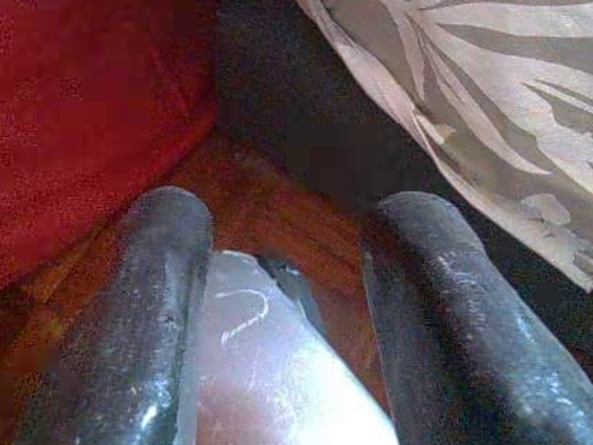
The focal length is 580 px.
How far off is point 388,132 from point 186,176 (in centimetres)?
27.0

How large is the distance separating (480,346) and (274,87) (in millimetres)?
408

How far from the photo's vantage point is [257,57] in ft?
1.406

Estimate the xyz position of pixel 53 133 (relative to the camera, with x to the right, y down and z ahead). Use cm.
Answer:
(-18.4, -6.7, 41.3)

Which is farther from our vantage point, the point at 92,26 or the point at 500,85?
the point at 92,26

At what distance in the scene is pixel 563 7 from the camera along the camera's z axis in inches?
10.19

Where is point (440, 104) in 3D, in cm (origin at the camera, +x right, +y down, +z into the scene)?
(8.5, -7.0, 34.2)

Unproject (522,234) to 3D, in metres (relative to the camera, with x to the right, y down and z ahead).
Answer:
(0.149, 0.008, 0.391)

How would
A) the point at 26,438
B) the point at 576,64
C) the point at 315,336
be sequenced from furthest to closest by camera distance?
1. the point at 576,64
2. the point at 315,336
3. the point at 26,438

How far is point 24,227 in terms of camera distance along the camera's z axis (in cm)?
47.9

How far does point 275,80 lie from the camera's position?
441 mm

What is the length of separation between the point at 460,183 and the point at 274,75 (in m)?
0.161

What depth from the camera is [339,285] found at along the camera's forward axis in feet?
1.935

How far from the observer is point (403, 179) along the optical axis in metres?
0.443

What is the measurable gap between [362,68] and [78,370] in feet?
1.087

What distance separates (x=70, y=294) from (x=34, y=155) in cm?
19.7

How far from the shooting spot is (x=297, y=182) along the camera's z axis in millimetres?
613

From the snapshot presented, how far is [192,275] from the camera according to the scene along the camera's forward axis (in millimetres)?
74

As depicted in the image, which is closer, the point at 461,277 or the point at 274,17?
the point at 461,277

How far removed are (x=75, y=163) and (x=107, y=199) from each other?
3.22 inches

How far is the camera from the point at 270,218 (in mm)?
602

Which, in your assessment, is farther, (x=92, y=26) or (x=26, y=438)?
(x=92, y=26)

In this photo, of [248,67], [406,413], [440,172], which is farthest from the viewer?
[248,67]
